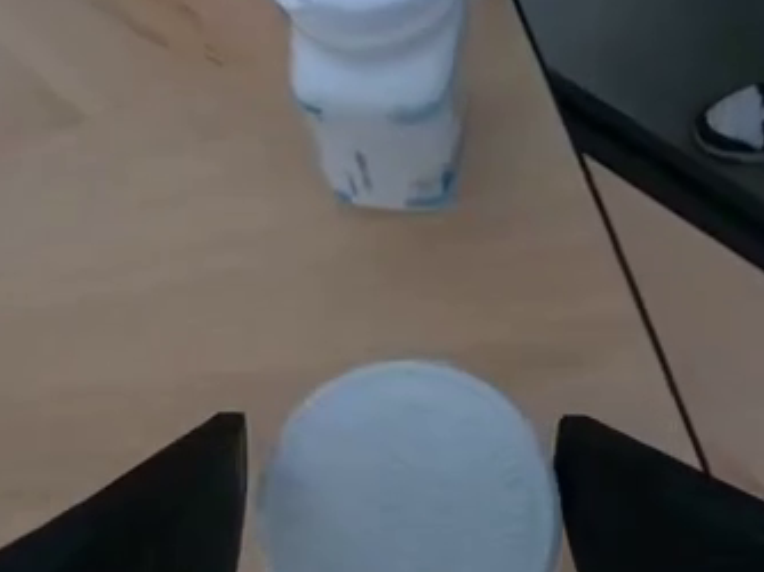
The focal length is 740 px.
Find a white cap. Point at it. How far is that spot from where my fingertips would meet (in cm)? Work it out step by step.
Where the fingertips would meet: at (416, 454), depth ≈ 11.0 cm
White cap: at (410, 506), depth ≈ 9.6 cm
Forward = object depth − fingertip depth = 9.6 − 11.0 = -1.4 cm
Right of the fingertips ≈ -0.2 cm
Down from the fingertips ≈ 0.5 cm
Distance = √(forward² + right² + down²) = √((-1.4)² + (-0.2)² + 0.5²) = 1.5 cm
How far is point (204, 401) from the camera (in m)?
0.211
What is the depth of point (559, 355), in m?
0.198
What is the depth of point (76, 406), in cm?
21.7
